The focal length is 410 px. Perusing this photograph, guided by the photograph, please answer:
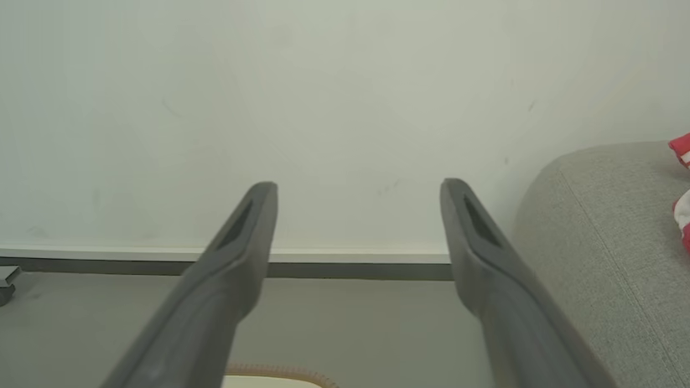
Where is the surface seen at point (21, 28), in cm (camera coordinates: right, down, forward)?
(-49.1, -25.3, 63.8)

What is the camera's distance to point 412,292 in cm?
73.4

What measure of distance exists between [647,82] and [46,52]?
885mm

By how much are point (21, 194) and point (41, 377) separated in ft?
1.106

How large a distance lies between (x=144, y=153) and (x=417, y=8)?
1.644 ft

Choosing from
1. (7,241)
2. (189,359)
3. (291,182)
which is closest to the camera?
(189,359)

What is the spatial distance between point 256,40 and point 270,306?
17.66 inches

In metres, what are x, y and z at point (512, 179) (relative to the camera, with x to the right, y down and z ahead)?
(0.263, -0.023, 0.626)

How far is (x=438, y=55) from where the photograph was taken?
1.826ft

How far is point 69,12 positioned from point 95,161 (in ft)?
0.803

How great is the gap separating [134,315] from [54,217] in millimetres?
252

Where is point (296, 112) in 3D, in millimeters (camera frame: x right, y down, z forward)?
(-73, -125, 633)

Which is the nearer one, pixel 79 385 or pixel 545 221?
pixel 545 221

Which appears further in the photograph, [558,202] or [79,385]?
[79,385]

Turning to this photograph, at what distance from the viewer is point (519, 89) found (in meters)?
0.559

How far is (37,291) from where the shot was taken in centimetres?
85.2

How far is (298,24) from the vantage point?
569 mm

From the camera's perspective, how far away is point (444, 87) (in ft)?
1.890

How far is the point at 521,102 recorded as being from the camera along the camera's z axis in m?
0.566

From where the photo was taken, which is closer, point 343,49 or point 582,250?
point 582,250

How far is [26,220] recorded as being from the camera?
0.831m

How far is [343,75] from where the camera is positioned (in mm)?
593

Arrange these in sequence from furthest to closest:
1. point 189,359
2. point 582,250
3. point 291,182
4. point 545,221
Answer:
1. point 291,182
2. point 545,221
3. point 582,250
4. point 189,359
